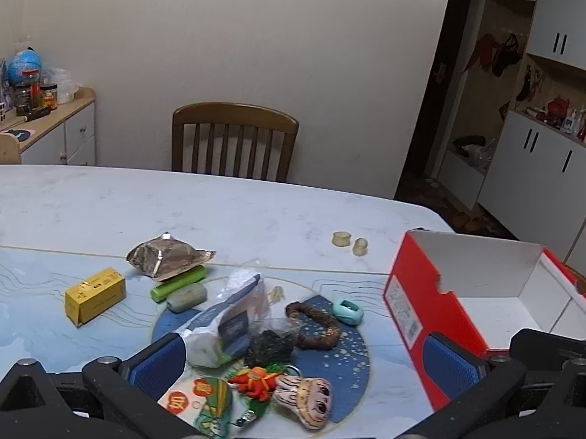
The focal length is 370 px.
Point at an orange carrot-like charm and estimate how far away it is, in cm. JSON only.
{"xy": [255, 380], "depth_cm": 33.3}
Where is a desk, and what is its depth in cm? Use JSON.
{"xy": [37, 215], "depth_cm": 51.1}
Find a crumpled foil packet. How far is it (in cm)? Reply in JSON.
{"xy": [168, 257], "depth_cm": 43.2}
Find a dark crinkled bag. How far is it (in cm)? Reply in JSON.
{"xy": [271, 346], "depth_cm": 36.0}
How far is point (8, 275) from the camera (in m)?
0.383
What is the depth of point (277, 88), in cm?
128.6
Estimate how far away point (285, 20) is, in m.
1.145
